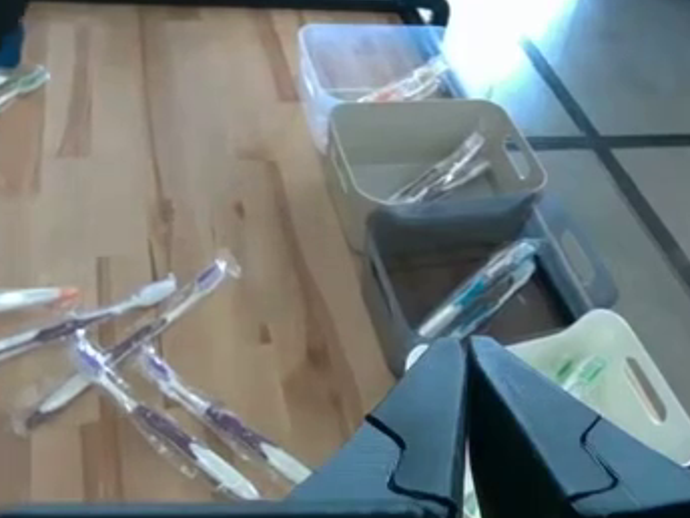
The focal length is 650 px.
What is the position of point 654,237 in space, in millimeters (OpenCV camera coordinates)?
(977, -67, 1962)

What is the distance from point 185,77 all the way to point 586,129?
188.9cm

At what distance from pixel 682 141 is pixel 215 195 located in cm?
223.8

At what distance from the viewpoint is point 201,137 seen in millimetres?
698

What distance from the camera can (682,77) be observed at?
2.67 metres

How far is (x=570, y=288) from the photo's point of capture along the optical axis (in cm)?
58.4

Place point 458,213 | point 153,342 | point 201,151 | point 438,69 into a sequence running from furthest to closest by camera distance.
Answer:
point 438,69 → point 201,151 → point 458,213 → point 153,342

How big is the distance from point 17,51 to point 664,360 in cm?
158.2

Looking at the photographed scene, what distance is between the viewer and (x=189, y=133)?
0.70 m

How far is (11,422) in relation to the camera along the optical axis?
1.568ft

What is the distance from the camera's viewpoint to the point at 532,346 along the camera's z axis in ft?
1.77

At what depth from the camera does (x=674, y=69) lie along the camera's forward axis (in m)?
2.69

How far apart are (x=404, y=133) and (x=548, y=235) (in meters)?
0.18

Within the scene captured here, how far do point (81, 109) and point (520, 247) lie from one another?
1.536ft

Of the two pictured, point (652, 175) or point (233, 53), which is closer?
point (233, 53)

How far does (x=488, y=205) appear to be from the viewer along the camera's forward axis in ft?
1.90

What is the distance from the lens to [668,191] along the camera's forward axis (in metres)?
2.13

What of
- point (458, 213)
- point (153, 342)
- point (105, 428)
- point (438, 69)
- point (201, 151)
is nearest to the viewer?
point (105, 428)

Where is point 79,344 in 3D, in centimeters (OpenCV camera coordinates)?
(-19.8, 6.4, 51.4)

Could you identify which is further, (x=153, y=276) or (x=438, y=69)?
(x=438, y=69)

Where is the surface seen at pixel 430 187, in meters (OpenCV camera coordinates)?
(0.090, -0.074, 0.671)

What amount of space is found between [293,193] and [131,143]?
0.558 ft

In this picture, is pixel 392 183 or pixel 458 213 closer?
pixel 458 213
